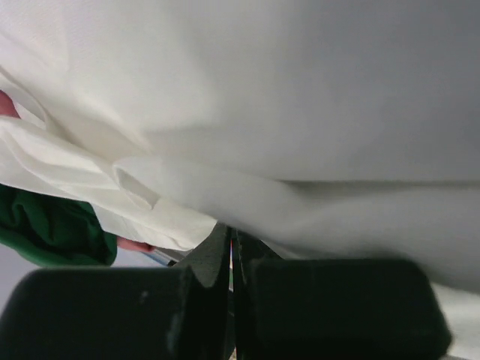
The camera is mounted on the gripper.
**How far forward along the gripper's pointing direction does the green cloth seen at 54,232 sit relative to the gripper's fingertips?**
2.7 cm.

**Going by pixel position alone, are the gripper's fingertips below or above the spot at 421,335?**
Above.

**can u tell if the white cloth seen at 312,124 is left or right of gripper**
Right.

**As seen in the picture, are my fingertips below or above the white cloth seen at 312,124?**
Below.

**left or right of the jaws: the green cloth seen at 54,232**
Left.

